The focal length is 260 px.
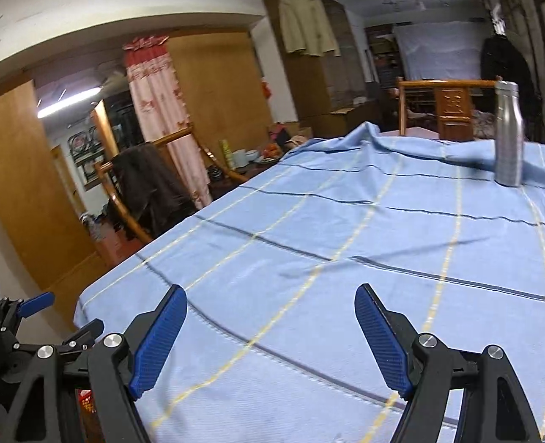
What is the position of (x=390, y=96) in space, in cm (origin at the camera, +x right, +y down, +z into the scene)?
(157.9, -167.3, 294.2)

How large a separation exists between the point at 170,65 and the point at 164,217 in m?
1.422

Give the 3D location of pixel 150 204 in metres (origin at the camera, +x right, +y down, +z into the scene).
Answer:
(-0.515, -0.073, 1.018)

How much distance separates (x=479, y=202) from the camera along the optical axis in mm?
352

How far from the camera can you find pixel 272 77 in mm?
2458

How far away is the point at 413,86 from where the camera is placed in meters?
0.981

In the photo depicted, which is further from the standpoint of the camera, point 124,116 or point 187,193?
point 124,116

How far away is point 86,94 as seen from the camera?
2416 mm

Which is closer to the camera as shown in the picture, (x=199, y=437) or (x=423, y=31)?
(x=199, y=437)

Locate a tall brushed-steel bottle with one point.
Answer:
(508,135)

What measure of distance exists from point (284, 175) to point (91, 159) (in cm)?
491.1

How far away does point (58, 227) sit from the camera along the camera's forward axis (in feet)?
4.194

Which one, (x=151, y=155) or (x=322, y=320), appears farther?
(x=151, y=155)

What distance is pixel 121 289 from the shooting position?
395 mm

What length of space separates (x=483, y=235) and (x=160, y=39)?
89.55 inches

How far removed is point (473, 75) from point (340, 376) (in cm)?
521.4

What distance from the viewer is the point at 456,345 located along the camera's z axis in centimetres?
17.7

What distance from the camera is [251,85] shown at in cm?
241.0
